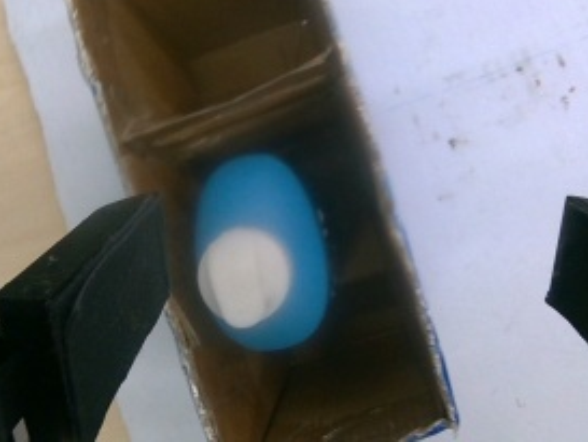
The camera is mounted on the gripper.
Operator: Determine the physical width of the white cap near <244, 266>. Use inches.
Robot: 1.3 inches
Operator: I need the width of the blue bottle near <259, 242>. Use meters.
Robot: 0.051 meters
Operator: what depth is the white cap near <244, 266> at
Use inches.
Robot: 6.3 inches
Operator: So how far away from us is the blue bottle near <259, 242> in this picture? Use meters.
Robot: 0.165 meters
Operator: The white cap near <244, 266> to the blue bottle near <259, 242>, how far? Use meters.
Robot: 0.010 meters
